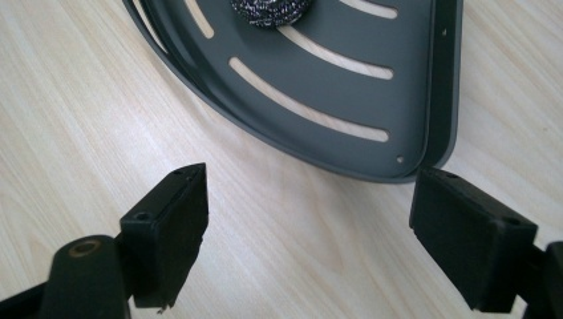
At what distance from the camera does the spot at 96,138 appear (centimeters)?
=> 21
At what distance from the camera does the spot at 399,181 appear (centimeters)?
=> 17
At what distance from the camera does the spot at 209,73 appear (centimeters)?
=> 20
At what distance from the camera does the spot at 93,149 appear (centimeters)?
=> 21
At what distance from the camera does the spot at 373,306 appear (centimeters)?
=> 18
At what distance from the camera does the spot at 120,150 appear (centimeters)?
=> 21
